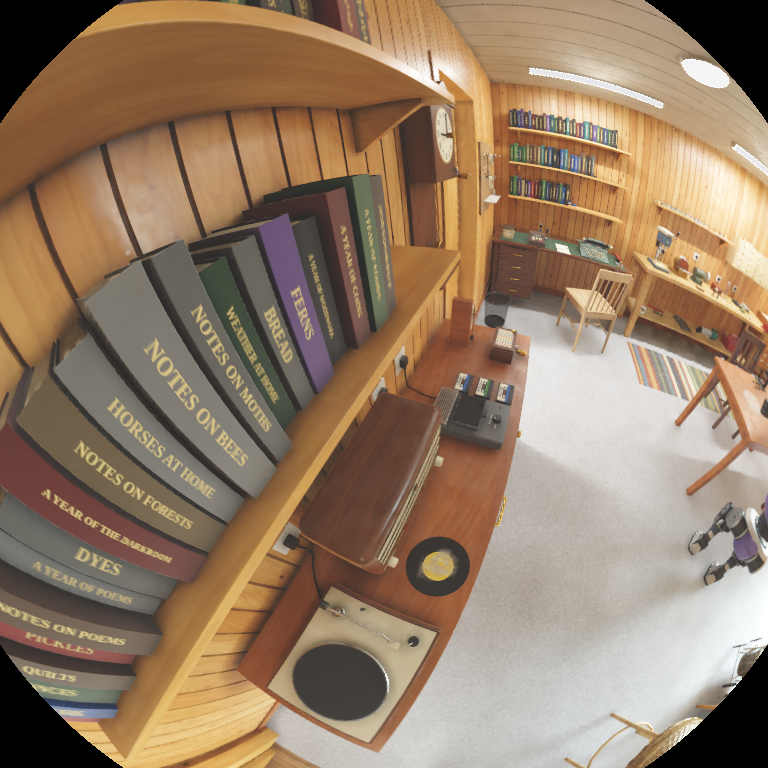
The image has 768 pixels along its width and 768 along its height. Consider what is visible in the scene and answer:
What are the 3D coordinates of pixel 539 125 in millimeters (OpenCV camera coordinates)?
(1530, -2544, 1593)

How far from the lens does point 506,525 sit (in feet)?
4.443

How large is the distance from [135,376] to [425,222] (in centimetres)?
98.1

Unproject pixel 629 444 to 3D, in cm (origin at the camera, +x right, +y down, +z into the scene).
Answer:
(186.0, 45.8, 150.8)

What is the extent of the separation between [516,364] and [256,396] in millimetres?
1126

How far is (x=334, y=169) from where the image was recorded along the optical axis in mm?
429

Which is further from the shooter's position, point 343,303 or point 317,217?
point 343,303

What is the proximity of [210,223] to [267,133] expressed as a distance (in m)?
0.176

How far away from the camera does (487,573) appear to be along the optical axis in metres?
1.184

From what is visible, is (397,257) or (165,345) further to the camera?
(397,257)

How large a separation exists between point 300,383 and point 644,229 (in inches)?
147.29

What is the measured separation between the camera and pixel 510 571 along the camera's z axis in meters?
1.164

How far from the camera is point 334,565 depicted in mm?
661

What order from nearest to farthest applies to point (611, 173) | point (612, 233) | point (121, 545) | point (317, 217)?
1. point (121, 545)
2. point (317, 217)
3. point (611, 173)
4. point (612, 233)

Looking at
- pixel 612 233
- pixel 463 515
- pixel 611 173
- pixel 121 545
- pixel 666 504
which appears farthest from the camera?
pixel 612 233

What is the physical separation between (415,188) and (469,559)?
110.2cm

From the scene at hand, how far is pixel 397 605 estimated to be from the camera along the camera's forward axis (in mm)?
568

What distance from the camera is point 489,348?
3.959 ft

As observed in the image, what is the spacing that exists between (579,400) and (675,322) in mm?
2063

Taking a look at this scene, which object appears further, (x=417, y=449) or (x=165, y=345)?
(x=417, y=449)

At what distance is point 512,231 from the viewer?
2334 mm

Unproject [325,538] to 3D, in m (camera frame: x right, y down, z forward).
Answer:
(-0.114, 0.301, 0.481)

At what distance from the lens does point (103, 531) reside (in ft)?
0.344
